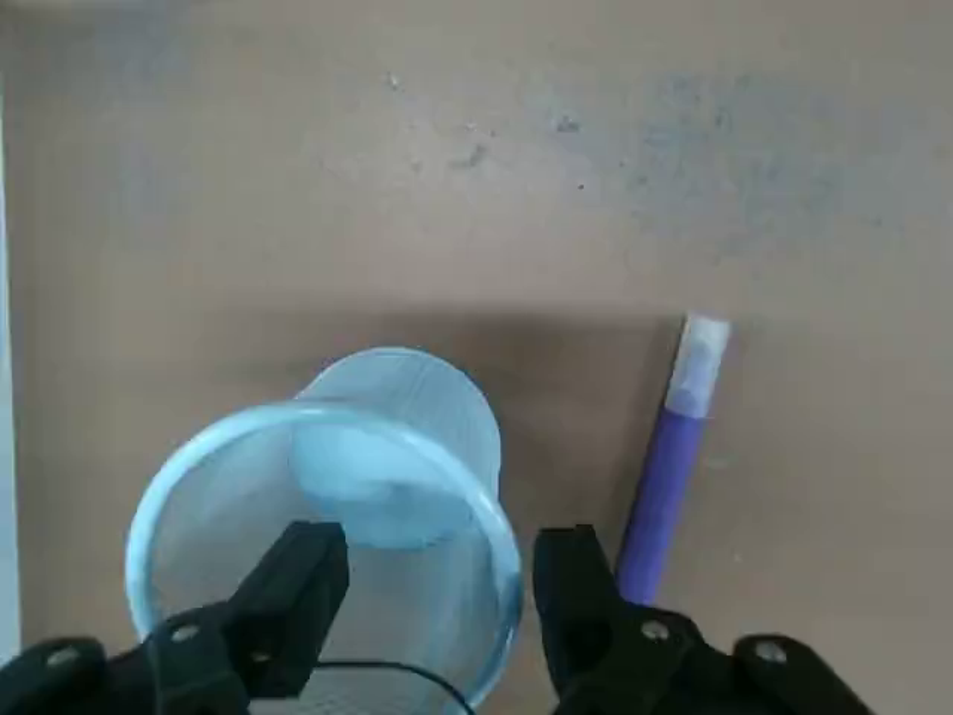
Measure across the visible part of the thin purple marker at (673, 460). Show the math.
Physical span ~ 1.8 cm
Edge pixels: (648, 453), (693, 466)
Span in pixels = sqrt((693 - 648)**2 + (466 - 453)**2) = 47 px
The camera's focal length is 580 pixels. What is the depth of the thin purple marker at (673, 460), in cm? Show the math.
Depth = focal length * physical span / span in pixels = 580 * 1.8 / 47 = 22.2 cm
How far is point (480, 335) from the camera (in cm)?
21.5
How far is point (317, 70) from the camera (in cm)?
19.9
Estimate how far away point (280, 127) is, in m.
0.203
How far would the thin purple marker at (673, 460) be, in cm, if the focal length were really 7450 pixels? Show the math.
Depth = focal length * physical span / span in pixels = 7450 * 1.8 / 47 = 285.3 cm
